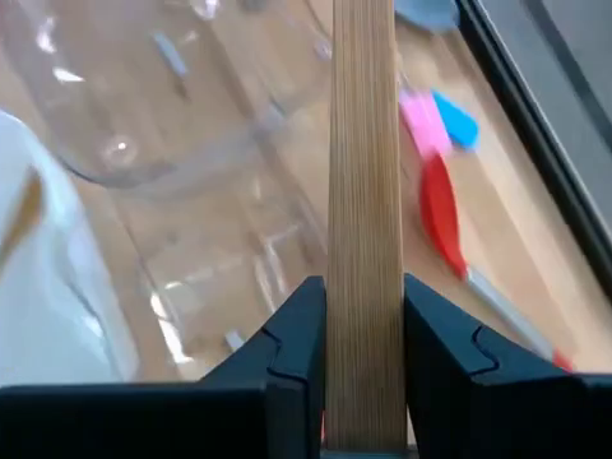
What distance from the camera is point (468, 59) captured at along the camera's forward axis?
0.406 m

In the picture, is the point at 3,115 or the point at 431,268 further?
the point at 431,268

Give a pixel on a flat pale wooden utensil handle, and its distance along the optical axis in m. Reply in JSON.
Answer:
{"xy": [365, 140], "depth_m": 0.098}

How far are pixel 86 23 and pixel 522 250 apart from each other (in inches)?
16.87

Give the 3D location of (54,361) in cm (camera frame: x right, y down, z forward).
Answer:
(-17.5, 9.2, 29.7)

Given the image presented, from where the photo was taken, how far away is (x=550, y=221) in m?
0.388

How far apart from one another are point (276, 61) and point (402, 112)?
0.122 metres

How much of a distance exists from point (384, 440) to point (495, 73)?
0.406 metres

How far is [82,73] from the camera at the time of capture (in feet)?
1.122

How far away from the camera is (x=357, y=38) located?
106mm

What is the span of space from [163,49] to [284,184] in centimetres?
15.4

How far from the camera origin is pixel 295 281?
34.0 cm

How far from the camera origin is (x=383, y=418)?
8.1 centimetres

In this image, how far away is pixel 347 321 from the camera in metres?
0.086

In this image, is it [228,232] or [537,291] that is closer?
[228,232]

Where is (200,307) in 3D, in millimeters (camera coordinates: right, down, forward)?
(-80, 60, 324)

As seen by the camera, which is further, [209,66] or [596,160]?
[596,160]

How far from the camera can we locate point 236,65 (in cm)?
36.5
